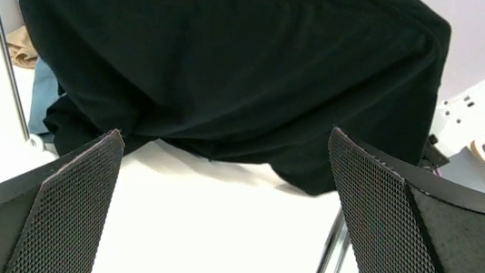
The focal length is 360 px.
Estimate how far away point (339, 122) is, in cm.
41.4
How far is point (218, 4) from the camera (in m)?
0.321
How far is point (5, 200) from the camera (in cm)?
7.9
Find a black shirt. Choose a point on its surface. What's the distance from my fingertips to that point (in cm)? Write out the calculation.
Where the fingertips would meet: at (223, 138), depth ≈ 14.9 cm
Black shirt: at (235, 56), depth ≈ 36.2 cm
Ahead = object depth − fingertip depth = 36.2 − 14.9 = 21.3 cm
Right of the fingertips ≈ 0.9 cm
Down from the fingertips ≈ -5.7 cm
Straight-line distance = √(ahead² + right² + down²) = √(21.3² + 0.9² + (-5.7)²) = 22.1 cm
